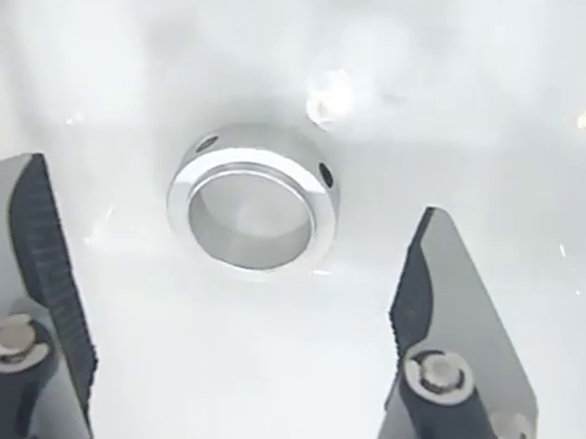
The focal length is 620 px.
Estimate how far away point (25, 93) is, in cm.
18.5
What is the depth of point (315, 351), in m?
0.231
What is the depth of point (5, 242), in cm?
9.9
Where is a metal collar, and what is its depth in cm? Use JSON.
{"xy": [254, 194], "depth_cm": 17.8}
